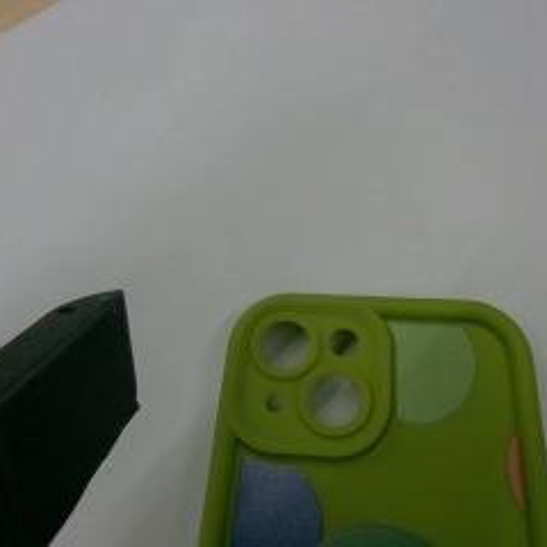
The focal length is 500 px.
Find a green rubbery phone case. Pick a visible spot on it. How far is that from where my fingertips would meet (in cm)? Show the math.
Where the fingertips would meet: pixel (365, 306), depth ≈ 11.4 cm
Green rubbery phone case: pixel (379, 445), depth ≈ 11.4 cm
Ahead = object depth - fingertip depth = 11.4 - 11.4 = 0.0 cm
Right of the fingertips ≈ 0.3 cm
Down from the fingertips ≈ 3.2 cm
Straight-line distance = √(ahead² + right² + down²) = √(0.0² + 0.3² + 3.2²) = 3.2 cm
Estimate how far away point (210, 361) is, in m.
0.138
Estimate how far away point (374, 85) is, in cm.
18.5
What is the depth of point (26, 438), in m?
0.063
